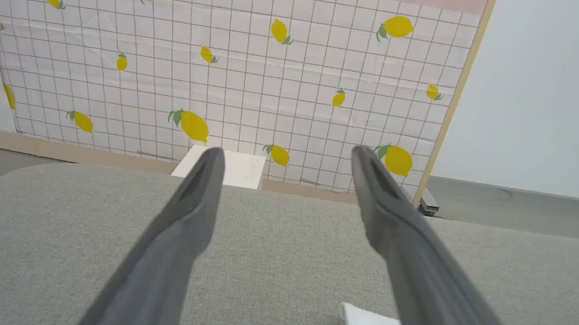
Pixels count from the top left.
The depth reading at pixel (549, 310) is 33cm.
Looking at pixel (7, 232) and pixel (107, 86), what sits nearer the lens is pixel (7, 232).
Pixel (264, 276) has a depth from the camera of 32cm.
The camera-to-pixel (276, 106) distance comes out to 89cm.
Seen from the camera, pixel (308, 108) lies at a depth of 89cm.
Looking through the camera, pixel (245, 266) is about 33cm away.
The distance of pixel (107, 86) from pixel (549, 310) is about 103cm.
